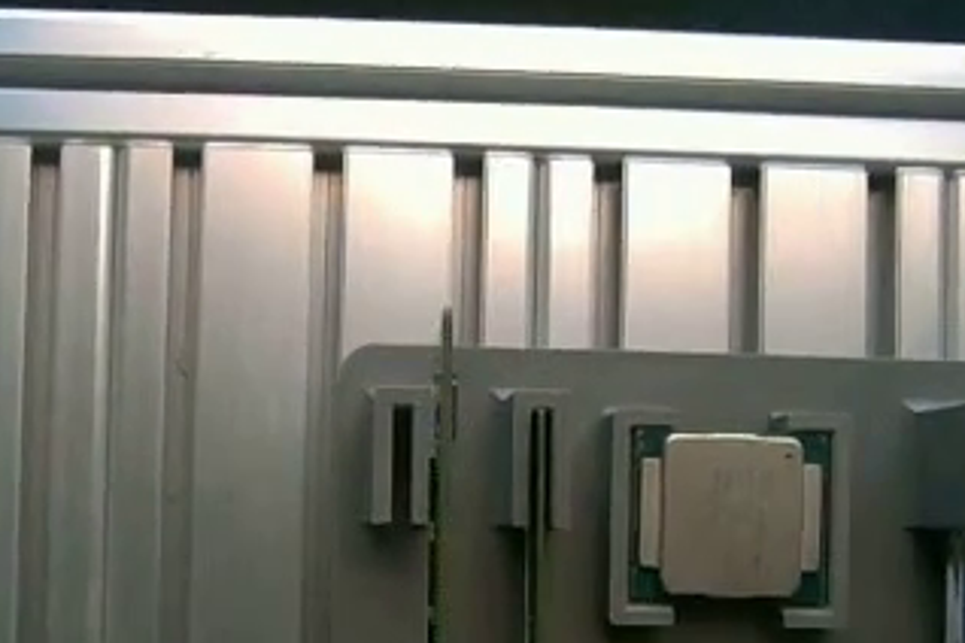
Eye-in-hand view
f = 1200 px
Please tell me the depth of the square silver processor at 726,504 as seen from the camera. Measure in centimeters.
31.8 centimetres.
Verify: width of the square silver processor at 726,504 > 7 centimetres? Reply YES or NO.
NO.
